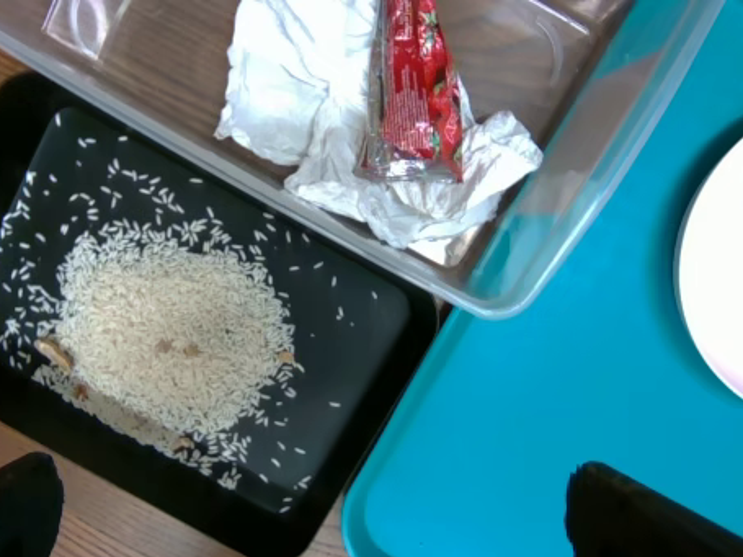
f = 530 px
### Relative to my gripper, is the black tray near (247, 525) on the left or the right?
Left

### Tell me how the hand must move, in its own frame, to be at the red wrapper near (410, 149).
Right 4.5 centimetres, then up 2.3 centimetres, then forward 19.2 centimetres

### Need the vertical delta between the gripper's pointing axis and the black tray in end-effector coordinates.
Down 20.3 centimetres

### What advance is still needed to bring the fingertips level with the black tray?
16.4 centimetres

